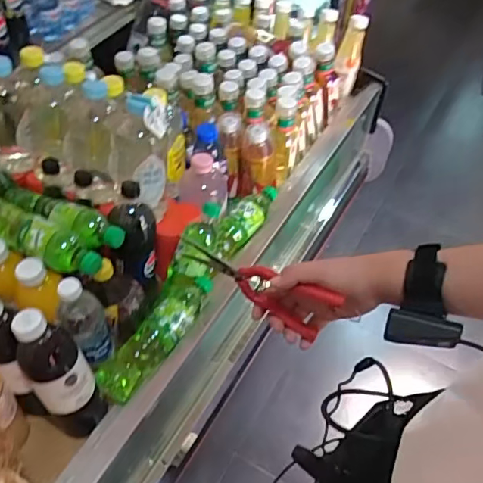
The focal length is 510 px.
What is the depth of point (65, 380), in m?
0.697
